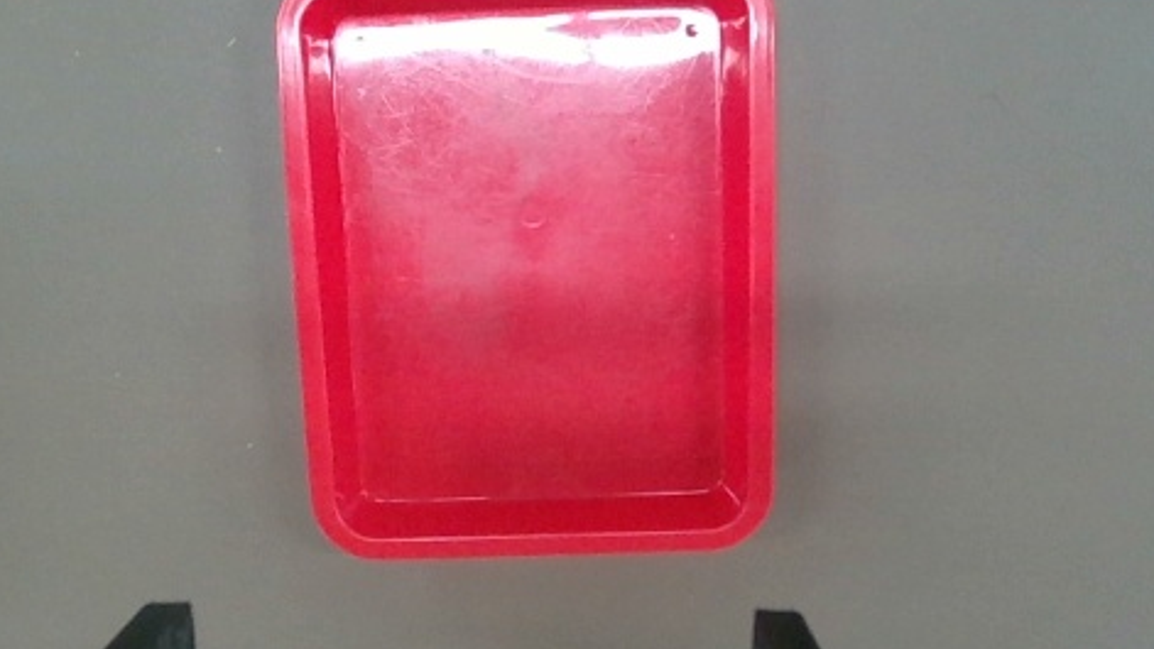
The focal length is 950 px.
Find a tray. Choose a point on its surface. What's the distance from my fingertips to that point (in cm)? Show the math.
Where the fingertips would meet: at (482, 630), depth ≈ 16.4 cm
Tray: at (530, 140), depth ≈ 53.7 cm
Forward = object depth - fingertip depth = 53.7 - 16.4 = 37.3 cm
Right of the fingertips ≈ 0.2 cm
Down from the fingertips ≈ -14.2 cm
Straight-line distance = √(forward² + right² + down²) = √(37.3² + 0.2² + (-14.2)²) = 39.9 cm
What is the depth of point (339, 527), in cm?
54.7
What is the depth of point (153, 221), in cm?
54.9
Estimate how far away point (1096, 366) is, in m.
0.55
